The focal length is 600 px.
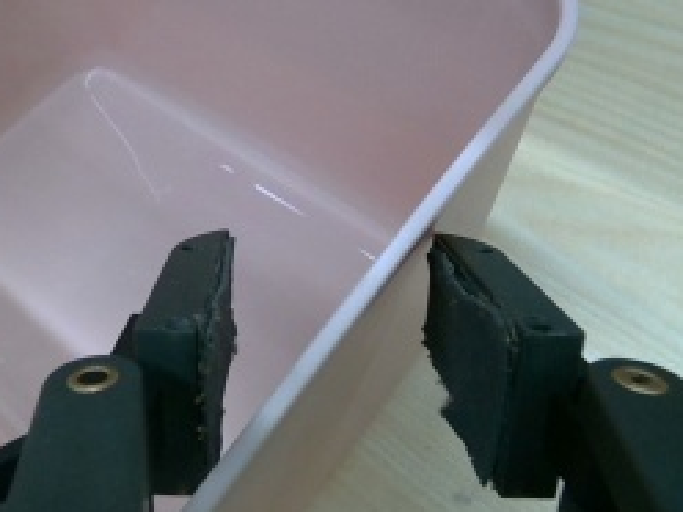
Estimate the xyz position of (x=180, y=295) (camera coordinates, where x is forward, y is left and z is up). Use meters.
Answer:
(0.078, 0.021, -0.005)

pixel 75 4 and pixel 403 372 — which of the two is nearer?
pixel 403 372

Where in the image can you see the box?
(466, 147)

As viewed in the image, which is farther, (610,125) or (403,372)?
(610,125)

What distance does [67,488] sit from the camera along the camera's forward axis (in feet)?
0.166

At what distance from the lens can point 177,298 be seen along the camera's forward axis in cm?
7.7

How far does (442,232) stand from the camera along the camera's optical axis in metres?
0.096

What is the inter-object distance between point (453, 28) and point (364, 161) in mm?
84

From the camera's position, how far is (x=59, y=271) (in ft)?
0.744

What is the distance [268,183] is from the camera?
0.798ft

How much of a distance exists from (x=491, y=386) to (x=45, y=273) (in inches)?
7.94

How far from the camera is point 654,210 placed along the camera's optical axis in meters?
0.237

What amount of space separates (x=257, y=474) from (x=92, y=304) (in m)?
0.172

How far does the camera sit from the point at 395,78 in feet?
0.540

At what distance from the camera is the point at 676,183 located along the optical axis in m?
0.243

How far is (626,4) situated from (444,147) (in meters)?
0.176

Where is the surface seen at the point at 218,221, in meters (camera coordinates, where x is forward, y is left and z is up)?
(0.236, 0.049, 0.014)

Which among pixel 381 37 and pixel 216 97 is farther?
pixel 216 97
